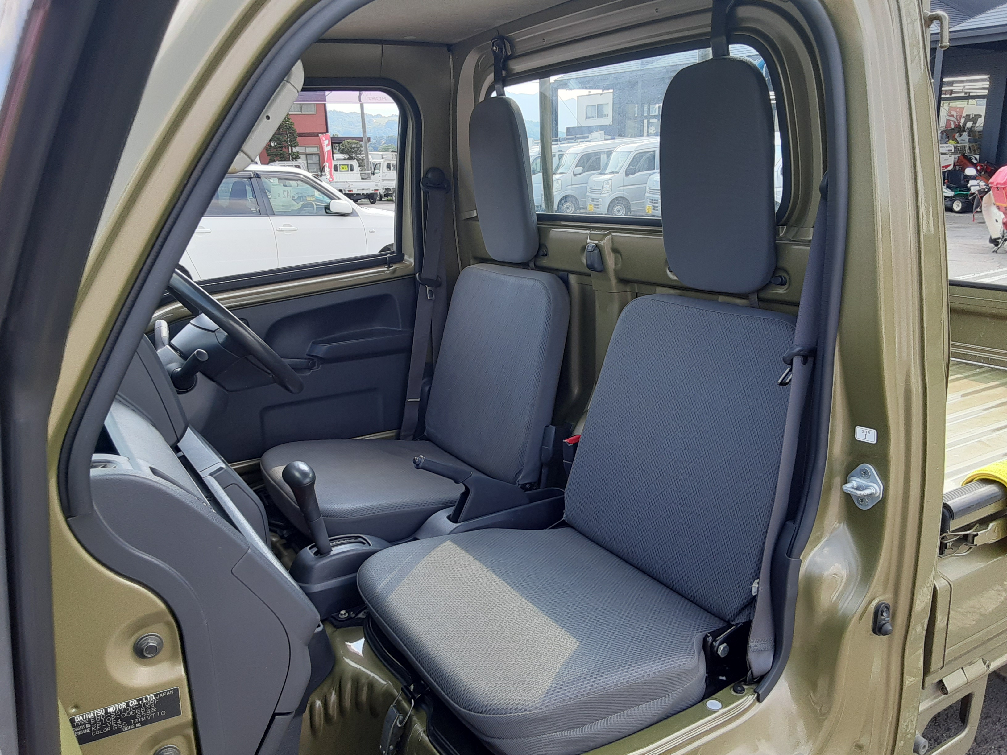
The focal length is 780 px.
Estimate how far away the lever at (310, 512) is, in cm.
130.8
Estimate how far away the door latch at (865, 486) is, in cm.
96.9
